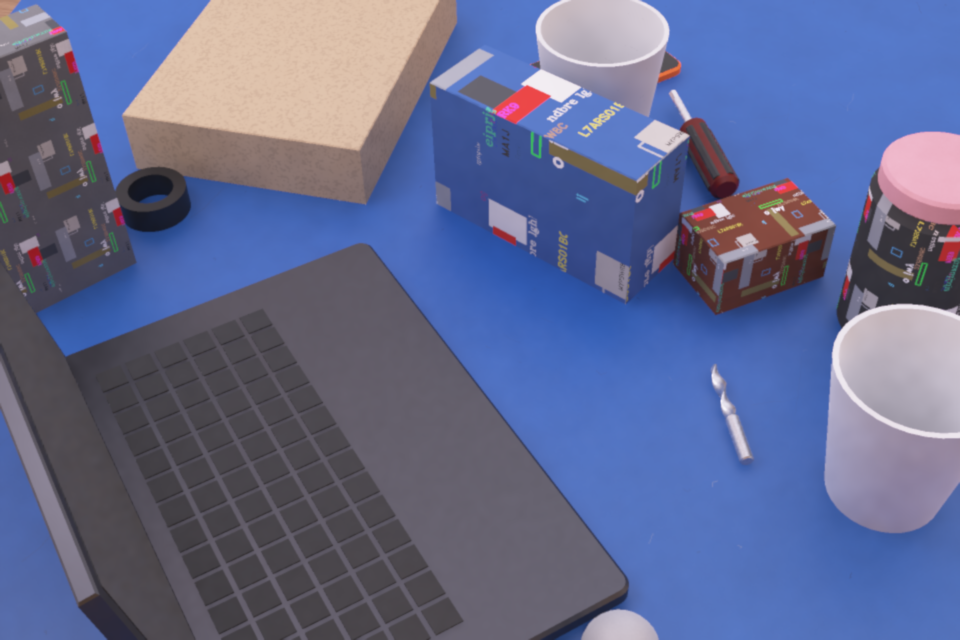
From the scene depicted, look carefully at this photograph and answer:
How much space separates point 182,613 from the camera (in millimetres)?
619

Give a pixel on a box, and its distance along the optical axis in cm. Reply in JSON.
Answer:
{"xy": [558, 170], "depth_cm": 76.4}

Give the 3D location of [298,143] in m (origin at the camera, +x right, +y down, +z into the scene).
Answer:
(-0.126, -0.123, 0.848)

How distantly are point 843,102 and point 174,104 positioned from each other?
50.9 centimetres

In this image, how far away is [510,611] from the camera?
0.63 m

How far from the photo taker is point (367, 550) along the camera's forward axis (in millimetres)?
653

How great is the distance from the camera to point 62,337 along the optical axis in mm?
787

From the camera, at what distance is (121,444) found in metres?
0.71

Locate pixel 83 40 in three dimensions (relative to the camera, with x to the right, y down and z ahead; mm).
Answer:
(-336, -237, 1032)

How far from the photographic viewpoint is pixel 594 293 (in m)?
0.81

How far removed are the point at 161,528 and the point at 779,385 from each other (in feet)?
1.23

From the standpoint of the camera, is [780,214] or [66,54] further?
[780,214]

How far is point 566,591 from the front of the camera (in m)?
0.63

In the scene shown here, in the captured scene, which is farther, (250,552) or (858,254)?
(858,254)

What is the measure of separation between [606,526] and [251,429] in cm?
21.4

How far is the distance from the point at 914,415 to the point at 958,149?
0.508 ft

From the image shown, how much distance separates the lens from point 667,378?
75.2cm

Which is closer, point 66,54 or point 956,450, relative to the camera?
point 956,450
